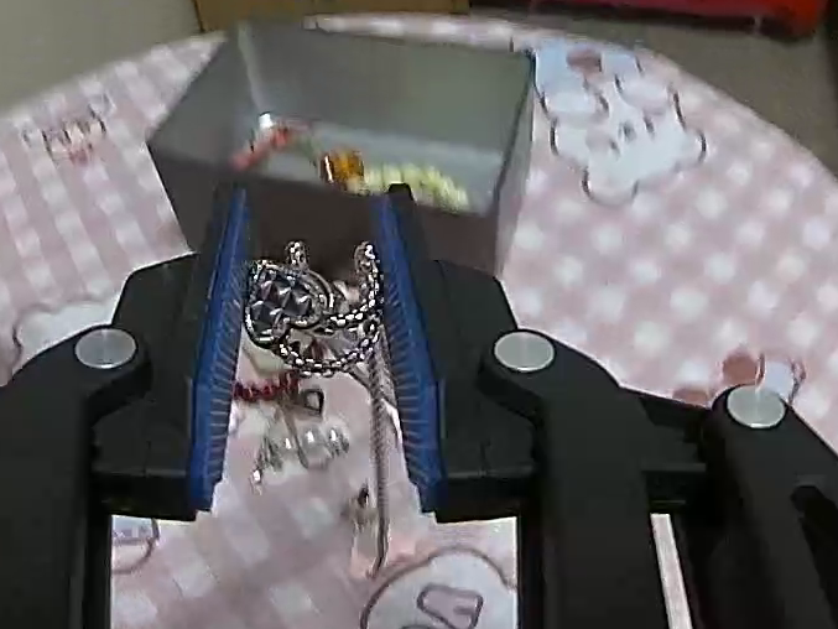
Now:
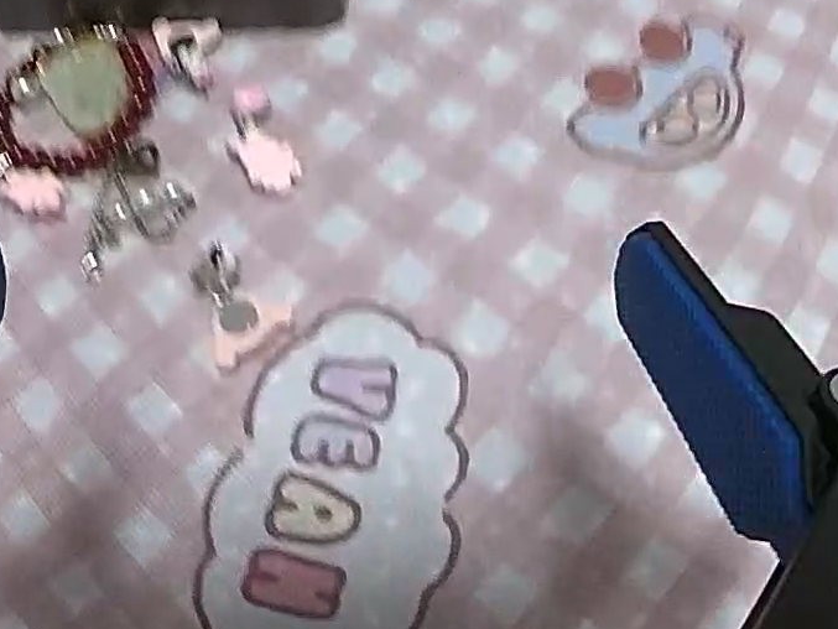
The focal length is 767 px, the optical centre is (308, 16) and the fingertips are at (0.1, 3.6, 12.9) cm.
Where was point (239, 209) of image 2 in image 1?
[384, 458]
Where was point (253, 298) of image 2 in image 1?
[385, 531]
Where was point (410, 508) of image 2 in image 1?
out of view
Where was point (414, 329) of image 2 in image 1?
[501, 573]
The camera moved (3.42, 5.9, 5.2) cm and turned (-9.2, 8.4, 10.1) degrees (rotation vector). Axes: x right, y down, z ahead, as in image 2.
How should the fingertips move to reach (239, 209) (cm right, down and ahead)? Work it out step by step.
Match in image 1: (384, 458)
Lens distortion: too large to triangulate
Depth ≈ 21.7 cm
Right of the camera = (x - centre x) × depth / focal length = (239 - 308) × 21.7 / 767 = -2.0 cm
Down from the camera = (y - centre y) × depth / focal length = (209 - 16) × 21.7 / 767 = 5.5 cm
From the fingertips = (right, down, depth) - fingertips = (-2.0, 5.5, 21.7) - (0.1, 3.6, 12.9) = (-2.1, 1.9, 8.8) cm
Would the fingertips close on that exact spot? no
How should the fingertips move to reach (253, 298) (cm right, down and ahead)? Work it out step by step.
Match in image 1: (385, 531)
Lens distortion: too large to triangulate
Depth ≈ 19.6 cm
Right of the camera ≈ -1.5 cm
Down from the camera ≈ 7.6 cm
From the fingertips = (right, down, depth) - fingertips = (-1.5, 7.6, 19.6) - (0.1, 3.6, 12.9) = (-1.6, 4.0, 6.7) cm
Would the fingertips close on that exact spot? no
